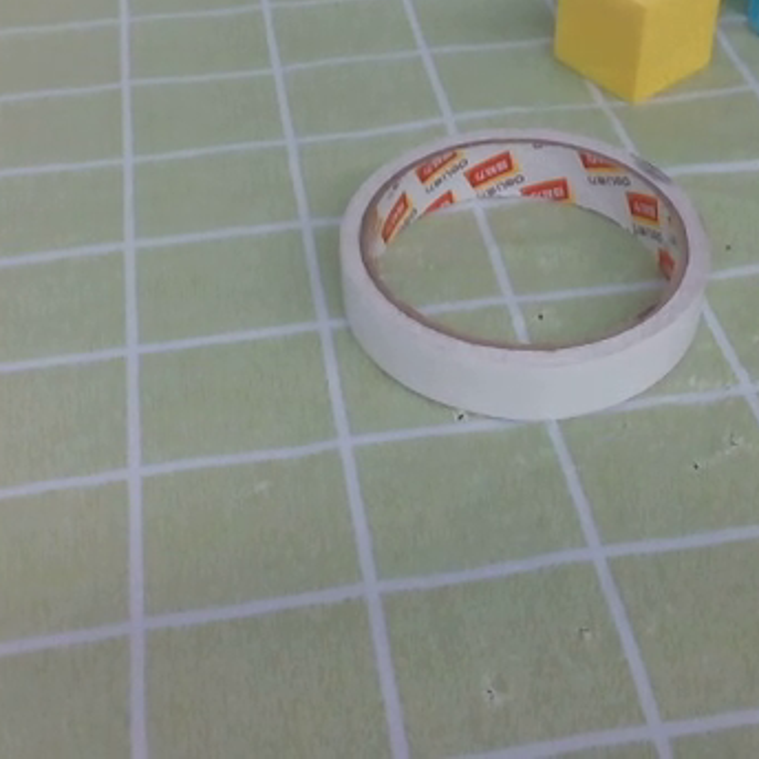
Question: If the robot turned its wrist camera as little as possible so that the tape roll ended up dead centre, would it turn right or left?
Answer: Right

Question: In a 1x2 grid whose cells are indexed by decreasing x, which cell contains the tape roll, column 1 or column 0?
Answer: Column 0

